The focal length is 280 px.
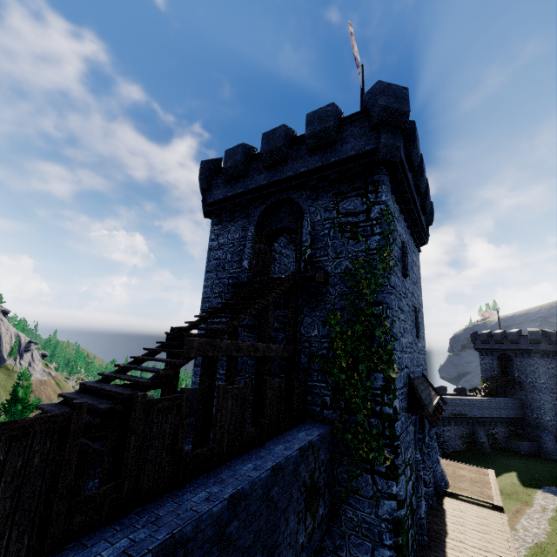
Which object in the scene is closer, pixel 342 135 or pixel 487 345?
pixel 342 135

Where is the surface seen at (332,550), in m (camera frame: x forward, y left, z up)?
(8.97, -1.75, -8.76)

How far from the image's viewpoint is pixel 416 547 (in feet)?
32.0

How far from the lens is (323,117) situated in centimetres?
1214

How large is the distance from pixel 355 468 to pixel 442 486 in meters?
8.66

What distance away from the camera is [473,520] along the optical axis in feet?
38.8

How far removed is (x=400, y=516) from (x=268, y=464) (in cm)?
543

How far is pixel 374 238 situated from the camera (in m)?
10.6

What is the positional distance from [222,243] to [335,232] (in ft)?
21.6

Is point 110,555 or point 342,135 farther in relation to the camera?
point 342,135

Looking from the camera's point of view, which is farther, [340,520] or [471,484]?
[471,484]

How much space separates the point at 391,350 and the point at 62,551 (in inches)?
348

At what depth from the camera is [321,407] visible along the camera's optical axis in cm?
1023

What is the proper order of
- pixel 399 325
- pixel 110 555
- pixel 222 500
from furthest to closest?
pixel 399 325
pixel 222 500
pixel 110 555

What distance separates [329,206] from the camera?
39.6 feet

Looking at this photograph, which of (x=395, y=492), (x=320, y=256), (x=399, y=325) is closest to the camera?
(x=395, y=492)

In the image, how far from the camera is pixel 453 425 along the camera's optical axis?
39.8m

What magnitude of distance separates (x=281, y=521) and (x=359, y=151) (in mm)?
12162

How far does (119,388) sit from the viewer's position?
546 centimetres

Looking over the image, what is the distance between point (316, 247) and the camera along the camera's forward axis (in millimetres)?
11945

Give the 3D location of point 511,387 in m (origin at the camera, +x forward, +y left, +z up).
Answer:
(44.34, -37.07, -17.39)

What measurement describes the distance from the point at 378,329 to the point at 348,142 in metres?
7.79

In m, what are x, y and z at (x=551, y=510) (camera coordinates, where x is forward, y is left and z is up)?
(23.91, -23.42, -19.91)
